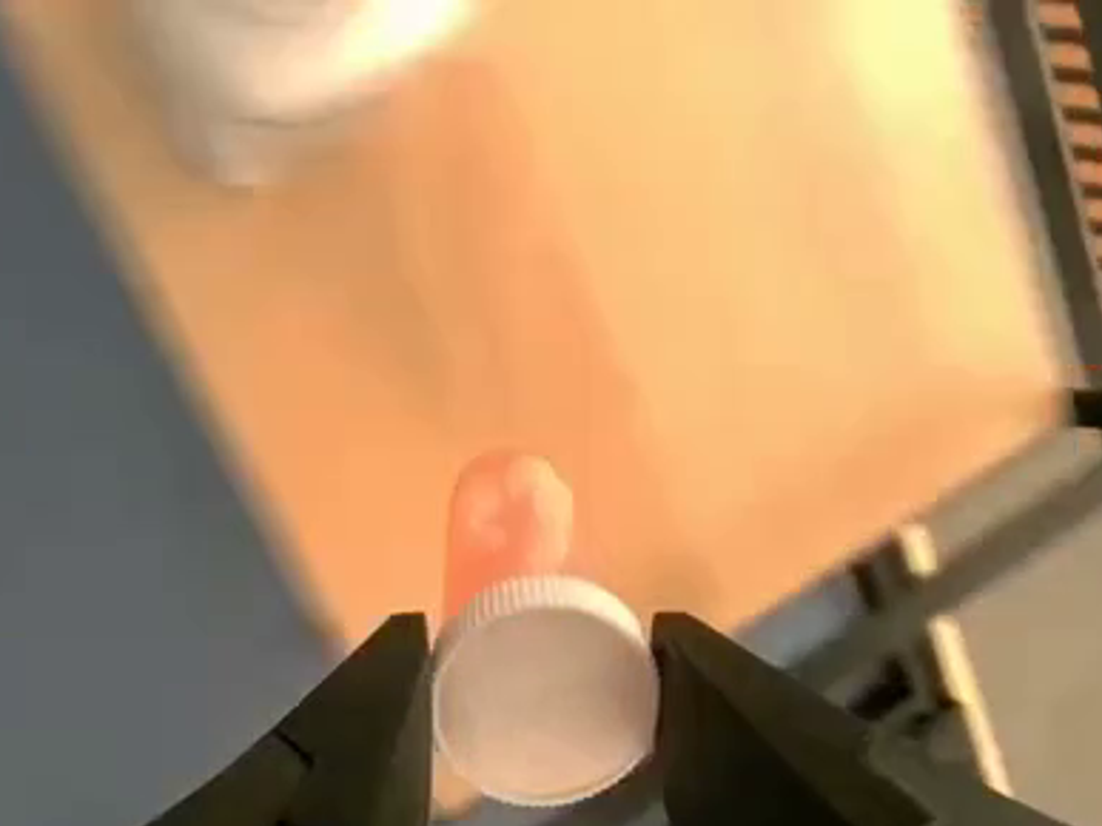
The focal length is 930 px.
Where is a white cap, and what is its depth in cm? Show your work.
Location: (548, 673)
Opposite edges: (543, 576), (543, 804)
Apparent span = 804 − 576 = 228 px
True span ≈ 2.5 cm
Depth = focal length × true span / apparent span = 930 × 2.5 / 228 = 10.2 cm
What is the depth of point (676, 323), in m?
0.205
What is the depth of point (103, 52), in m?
0.162
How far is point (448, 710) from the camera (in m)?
0.096
